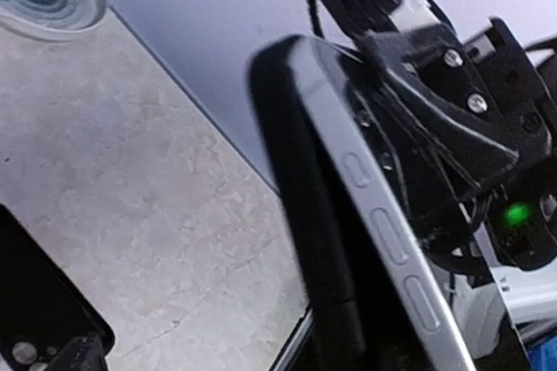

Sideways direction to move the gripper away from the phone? right
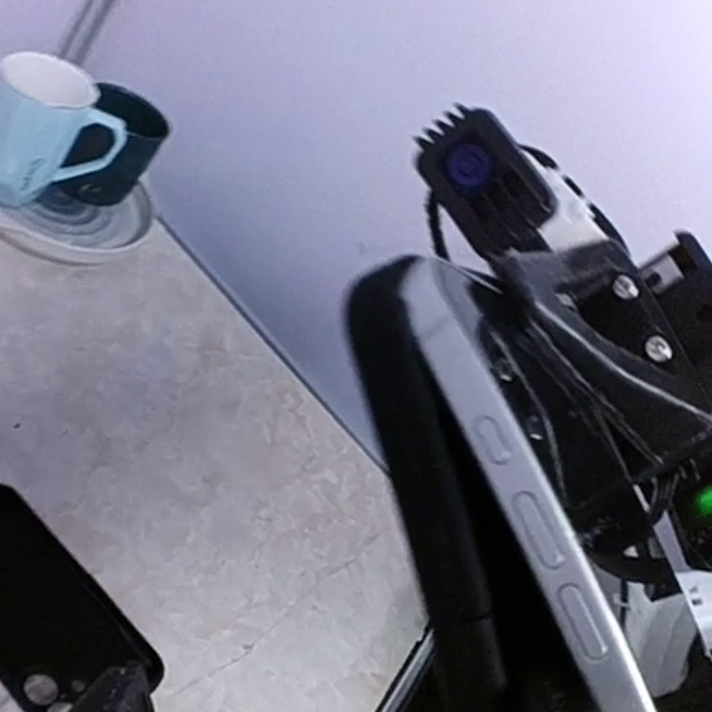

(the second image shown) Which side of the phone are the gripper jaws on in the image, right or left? right
